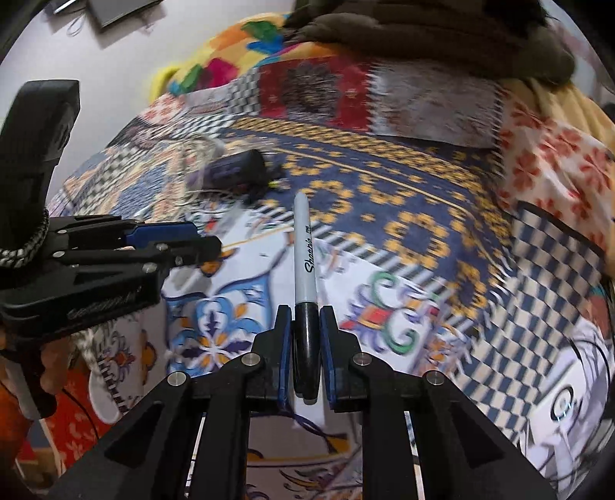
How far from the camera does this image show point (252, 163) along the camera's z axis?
6.38 inches

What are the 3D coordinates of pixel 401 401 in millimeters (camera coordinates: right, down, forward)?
(28, 44, 55)

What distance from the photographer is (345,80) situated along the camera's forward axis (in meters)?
0.255

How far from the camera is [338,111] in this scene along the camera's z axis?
0.280 meters

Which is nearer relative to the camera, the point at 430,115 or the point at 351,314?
the point at 351,314

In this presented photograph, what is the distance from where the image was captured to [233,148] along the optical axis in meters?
0.235

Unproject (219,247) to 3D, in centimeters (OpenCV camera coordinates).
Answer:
(-6.0, -0.2, 15.6)

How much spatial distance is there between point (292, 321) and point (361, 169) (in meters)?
0.129

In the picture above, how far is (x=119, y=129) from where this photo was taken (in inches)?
32.57

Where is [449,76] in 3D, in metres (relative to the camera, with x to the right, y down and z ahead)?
(0.162, -0.197, 0.180)

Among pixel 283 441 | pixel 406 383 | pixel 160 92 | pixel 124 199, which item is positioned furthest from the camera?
pixel 160 92

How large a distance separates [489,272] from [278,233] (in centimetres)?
17.1

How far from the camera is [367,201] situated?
16.3cm

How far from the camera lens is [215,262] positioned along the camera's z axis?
16.3 centimetres

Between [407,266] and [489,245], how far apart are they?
9.8 cm

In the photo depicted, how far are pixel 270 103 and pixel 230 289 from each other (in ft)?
1.091

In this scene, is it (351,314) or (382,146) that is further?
(382,146)

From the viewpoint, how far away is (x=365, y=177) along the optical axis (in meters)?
0.175

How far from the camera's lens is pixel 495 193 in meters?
0.168

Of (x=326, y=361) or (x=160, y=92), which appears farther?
(x=160, y=92)

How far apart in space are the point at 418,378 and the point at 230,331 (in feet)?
0.354

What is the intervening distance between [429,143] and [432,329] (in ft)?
0.664

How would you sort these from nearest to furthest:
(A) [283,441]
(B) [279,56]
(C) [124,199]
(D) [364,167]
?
(A) [283,441]
(D) [364,167]
(C) [124,199]
(B) [279,56]
